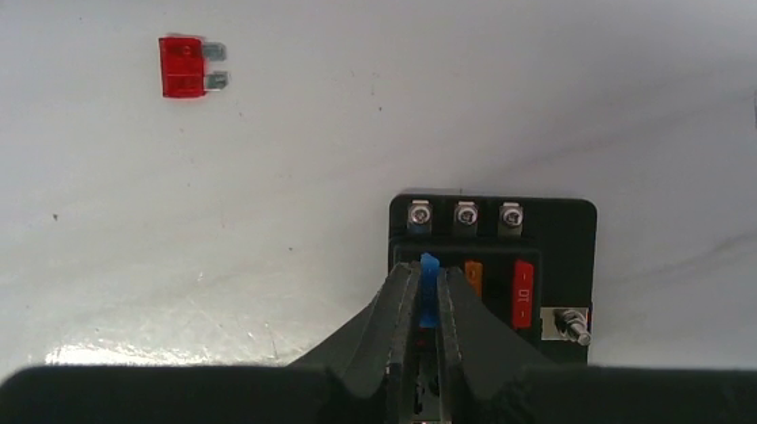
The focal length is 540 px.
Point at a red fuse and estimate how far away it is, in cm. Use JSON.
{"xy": [522, 278], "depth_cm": 16.7}
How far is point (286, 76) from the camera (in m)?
0.17
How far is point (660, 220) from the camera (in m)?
0.19
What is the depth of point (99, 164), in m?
0.17
